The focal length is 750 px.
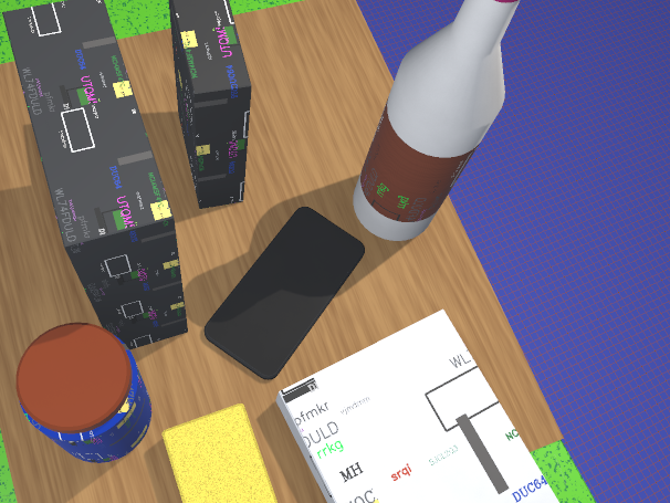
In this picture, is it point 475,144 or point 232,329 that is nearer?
point 475,144

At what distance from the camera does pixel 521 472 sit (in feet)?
1.88

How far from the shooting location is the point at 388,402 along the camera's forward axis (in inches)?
22.81

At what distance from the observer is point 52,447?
22.18 inches

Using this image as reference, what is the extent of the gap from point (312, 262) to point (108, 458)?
22.5cm

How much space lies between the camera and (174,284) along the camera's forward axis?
50.3 centimetres

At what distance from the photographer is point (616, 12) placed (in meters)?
2.09

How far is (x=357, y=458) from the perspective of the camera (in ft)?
1.84

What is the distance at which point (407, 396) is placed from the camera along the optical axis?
58.4 centimetres

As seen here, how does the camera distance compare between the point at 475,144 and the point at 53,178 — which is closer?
the point at 53,178

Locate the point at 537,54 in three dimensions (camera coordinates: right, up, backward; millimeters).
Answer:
(538, 522, -1989)

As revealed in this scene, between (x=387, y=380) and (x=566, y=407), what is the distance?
115.6 cm

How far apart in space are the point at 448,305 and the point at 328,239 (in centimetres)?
11.9

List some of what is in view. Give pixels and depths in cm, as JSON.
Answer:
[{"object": "jar", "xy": [84, 391], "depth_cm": 45.1}, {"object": "phone", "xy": [284, 293], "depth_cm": 62.9}, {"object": "sponge", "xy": [222, 482], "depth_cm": 54.6}, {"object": "box", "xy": [210, 86], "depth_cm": 49.9}]

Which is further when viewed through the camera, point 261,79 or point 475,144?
point 261,79

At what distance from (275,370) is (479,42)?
300 millimetres

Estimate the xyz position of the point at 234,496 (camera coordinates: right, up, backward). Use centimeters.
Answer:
(-7.3, -17.9, -54.3)

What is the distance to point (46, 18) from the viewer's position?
44.8 cm
